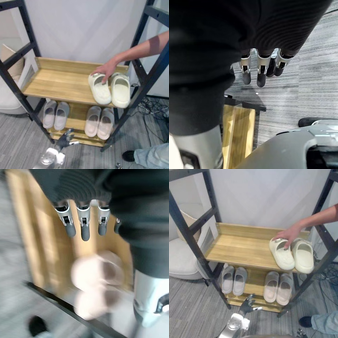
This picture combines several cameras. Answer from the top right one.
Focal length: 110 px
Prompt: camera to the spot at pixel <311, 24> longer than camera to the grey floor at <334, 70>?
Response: No

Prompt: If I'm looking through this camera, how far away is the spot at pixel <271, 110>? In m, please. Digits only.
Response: 0.602

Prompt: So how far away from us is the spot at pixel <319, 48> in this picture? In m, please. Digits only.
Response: 0.570

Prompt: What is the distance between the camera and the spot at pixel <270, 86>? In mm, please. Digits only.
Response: 645

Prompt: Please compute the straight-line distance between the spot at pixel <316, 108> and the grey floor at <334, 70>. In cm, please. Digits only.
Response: 19.9

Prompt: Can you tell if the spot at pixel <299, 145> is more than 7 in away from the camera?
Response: No

